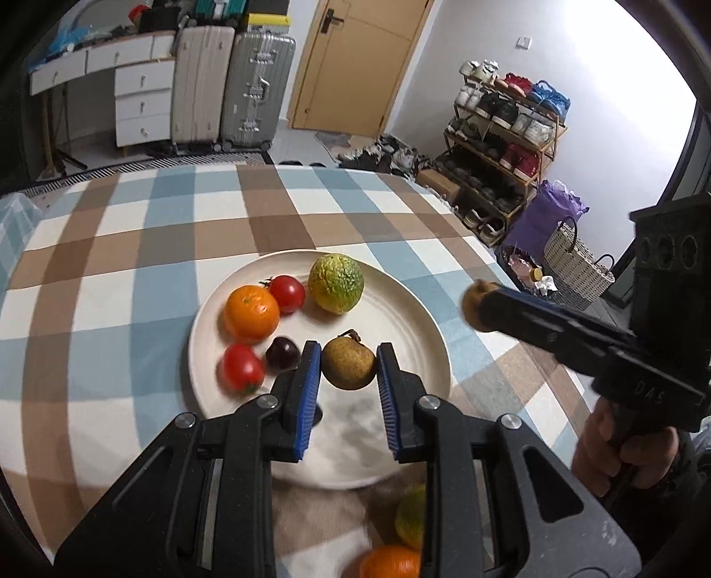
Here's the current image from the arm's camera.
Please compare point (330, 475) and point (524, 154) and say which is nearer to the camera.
point (330, 475)
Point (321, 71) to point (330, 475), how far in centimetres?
226.2
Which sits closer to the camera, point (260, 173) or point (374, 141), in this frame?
point (260, 173)
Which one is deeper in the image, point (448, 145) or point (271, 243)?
point (448, 145)
